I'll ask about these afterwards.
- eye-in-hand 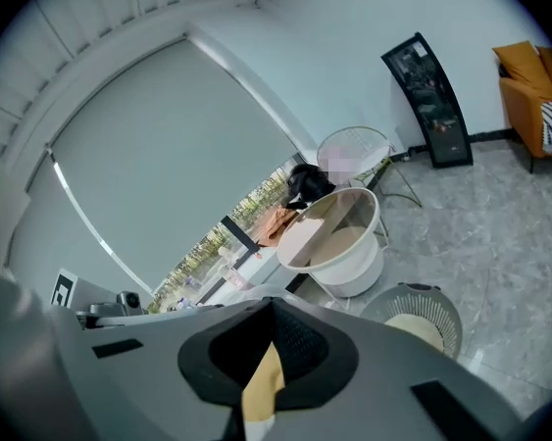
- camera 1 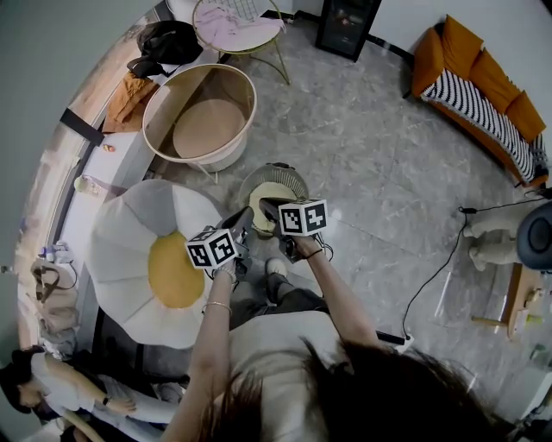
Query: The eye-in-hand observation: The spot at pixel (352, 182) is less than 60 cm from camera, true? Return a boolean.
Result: false
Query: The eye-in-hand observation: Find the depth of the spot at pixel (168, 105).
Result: 86.1 cm
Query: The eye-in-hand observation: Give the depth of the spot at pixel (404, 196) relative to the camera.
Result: 104.6 cm
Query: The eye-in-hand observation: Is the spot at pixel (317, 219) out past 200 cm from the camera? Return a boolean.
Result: false
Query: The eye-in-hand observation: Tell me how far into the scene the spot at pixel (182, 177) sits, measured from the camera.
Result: 96.1 cm
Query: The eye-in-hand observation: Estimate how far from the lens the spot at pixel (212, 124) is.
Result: 101.7 cm
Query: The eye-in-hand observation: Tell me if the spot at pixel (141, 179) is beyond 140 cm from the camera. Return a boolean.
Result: false
